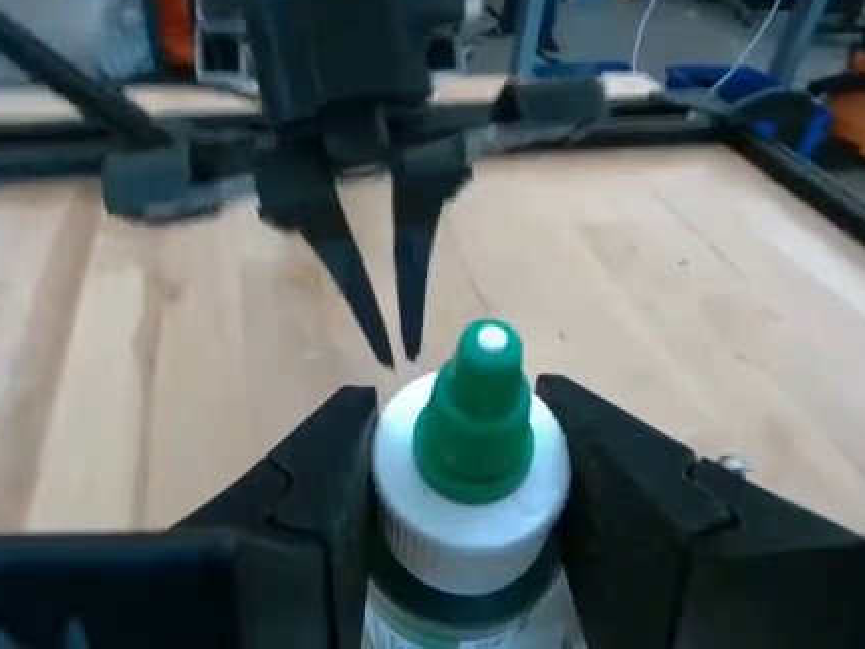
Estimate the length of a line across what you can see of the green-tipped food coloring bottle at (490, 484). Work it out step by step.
Real size ~ 2.4 cm
Endpoints: (376, 484), (567, 484)
Size in the image = 567 - 376 = 191 px
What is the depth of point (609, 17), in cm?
341.2
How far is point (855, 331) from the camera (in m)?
0.401
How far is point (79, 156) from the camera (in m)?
0.480
